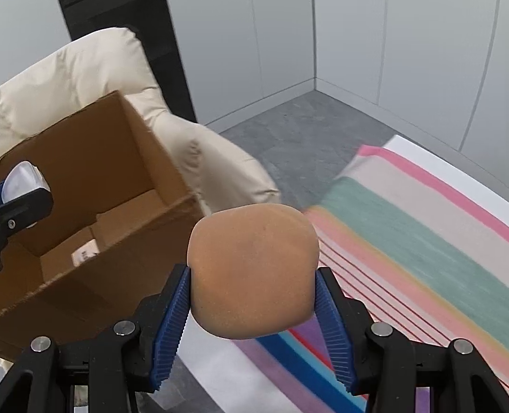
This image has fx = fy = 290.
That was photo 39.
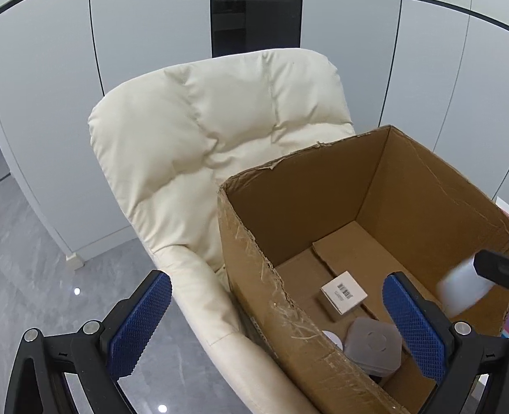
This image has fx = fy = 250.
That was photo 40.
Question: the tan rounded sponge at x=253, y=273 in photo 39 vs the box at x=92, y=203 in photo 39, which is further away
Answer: box

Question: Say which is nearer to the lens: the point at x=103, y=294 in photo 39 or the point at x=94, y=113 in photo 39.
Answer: point at x=103, y=294 in photo 39

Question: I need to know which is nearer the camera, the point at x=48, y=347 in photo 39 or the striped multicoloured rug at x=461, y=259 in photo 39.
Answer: point at x=48, y=347 in photo 39

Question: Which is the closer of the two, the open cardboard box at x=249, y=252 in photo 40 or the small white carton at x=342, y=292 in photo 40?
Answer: open cardboard box

